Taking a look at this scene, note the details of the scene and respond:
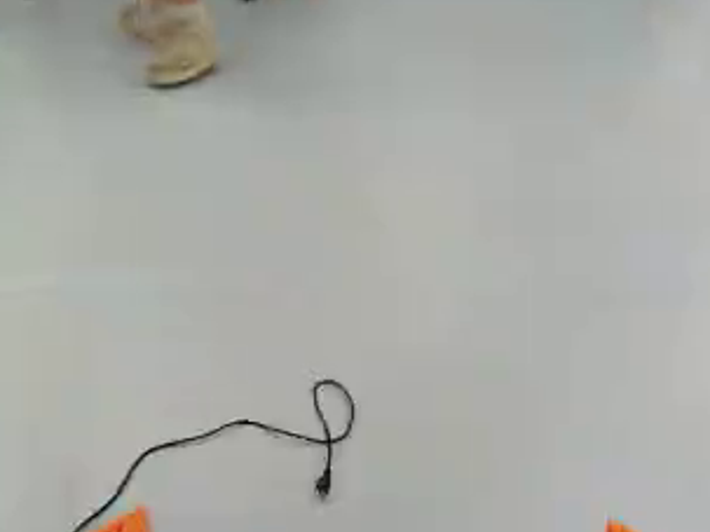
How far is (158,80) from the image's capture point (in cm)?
219.1

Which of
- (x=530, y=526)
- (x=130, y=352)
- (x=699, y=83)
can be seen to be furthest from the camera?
(x=699, y=83)

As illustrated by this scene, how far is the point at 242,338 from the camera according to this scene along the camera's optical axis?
4.447 ft

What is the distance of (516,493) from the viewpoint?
42.18 inches

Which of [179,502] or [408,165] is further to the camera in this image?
[408,165]

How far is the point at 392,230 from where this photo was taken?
169.1 cm

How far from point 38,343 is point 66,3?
186.2cm

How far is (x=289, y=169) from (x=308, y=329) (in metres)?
0.663

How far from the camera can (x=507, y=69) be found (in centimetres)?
252.0

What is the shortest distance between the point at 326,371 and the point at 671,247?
1137mm

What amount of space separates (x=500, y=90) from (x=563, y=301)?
1.148 metres

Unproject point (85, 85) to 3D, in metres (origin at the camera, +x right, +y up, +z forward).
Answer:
(-0.914, 0.585, 2.178)

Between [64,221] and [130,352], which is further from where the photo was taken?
[64,221]

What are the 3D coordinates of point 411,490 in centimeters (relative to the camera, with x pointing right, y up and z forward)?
(11.4, -45.1, 106.3)

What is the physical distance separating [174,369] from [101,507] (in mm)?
349

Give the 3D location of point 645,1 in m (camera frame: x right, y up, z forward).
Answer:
(1.507, 1.326, 3.233)

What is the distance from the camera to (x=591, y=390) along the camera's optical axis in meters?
1.288

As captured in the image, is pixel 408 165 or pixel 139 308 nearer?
pixel 139 308

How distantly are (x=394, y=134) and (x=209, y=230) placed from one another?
77.2 centimetres

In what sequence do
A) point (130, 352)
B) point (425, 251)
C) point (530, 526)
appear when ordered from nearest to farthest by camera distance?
point (530, 526) < point (130, 352) < point (425, 251)

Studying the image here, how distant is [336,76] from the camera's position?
2.366m

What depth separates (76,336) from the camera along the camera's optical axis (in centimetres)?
133.9

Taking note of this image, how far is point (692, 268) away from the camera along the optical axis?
1637mm
